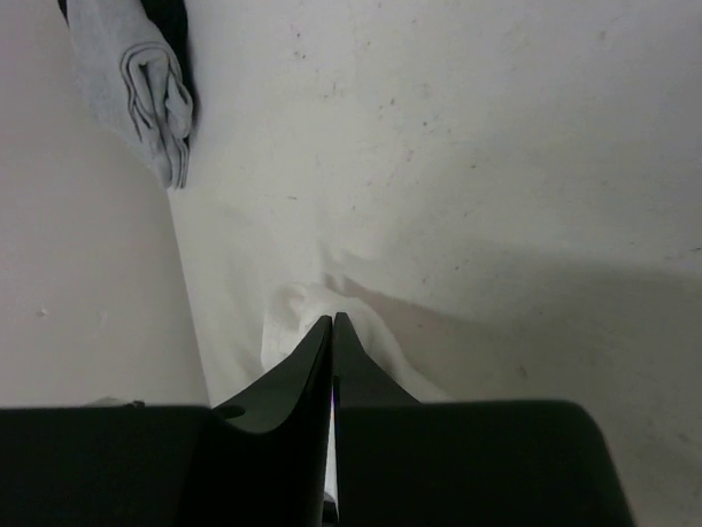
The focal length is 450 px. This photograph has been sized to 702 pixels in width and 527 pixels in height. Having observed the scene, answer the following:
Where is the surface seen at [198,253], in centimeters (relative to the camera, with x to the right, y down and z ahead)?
(-15.7, -1.1, 46.3)

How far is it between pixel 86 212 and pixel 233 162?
0.389m

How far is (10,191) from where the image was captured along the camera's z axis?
1.733 ft

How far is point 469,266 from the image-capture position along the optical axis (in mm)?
122

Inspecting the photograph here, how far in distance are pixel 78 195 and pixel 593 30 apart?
24.53 inches

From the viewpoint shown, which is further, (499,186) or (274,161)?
(274,161)

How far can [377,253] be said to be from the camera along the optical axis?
0.527ft

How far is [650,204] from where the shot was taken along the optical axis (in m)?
0.079

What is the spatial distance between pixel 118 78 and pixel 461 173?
1.029ft

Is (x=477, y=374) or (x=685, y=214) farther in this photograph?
(x=477, y=374)

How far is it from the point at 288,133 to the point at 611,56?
14.8cm

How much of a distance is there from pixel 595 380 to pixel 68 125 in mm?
635

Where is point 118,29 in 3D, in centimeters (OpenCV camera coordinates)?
(-15.3, -15.5, 29.5)

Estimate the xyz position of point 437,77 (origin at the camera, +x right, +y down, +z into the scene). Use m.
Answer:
(0.022, -0.048, 0.117)

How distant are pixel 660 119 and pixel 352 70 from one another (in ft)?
0.326

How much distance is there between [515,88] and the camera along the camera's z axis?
0.320 ft

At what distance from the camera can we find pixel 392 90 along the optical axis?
13.4 centimetres

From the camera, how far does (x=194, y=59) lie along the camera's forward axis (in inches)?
12.29

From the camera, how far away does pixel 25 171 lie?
533 mm

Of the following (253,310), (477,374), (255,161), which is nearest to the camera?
(477,374)

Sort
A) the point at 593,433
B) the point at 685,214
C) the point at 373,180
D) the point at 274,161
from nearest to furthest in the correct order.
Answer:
the point at 593,433, the point at 685,214, the point at 373,180, the point at 274,161

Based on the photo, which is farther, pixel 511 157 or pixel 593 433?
pixel 511 157

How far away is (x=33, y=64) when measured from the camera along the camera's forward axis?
0.521 meters
